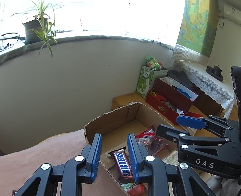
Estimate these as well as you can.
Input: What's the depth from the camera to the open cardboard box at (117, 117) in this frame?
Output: Around 27.0 cm
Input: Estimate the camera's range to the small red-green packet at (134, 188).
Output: Around 15.2 cm
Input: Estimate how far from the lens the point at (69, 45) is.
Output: Around 46.3 cm
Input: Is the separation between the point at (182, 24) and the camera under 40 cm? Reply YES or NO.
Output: NO
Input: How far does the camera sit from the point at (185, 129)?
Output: Around 65.5 cm
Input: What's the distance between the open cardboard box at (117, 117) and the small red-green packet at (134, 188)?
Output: Around 16.6 cm
